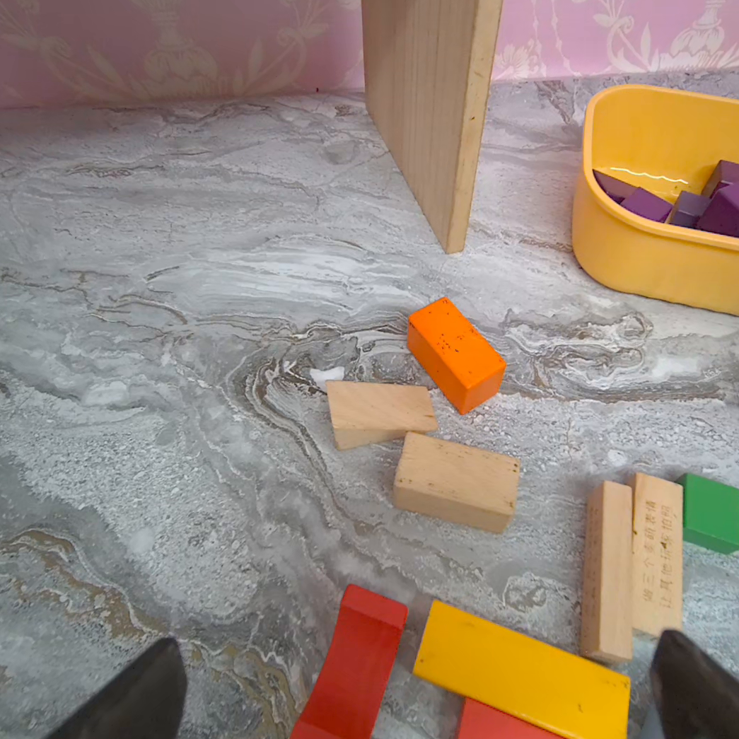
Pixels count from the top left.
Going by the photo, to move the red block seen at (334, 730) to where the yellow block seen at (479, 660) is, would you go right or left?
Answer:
right
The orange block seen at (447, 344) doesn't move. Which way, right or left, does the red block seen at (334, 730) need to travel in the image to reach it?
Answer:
right
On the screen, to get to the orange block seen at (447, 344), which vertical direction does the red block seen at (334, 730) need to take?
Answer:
up
